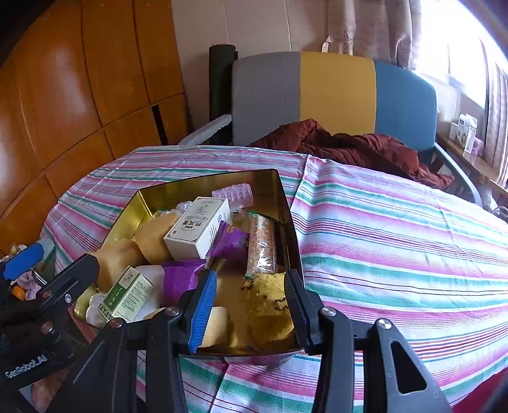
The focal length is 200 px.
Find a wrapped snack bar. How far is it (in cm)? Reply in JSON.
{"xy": [262, 247], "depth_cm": 22.1}
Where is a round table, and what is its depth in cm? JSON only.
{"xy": [397, 228], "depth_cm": 26.7}
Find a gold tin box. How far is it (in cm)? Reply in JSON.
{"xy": [203, 182], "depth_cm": 34.2}
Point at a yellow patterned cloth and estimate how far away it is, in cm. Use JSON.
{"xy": [270, 308], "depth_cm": 14.2}
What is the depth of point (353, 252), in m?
0.246
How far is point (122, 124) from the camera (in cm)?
80.6
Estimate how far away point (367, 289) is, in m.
0.201
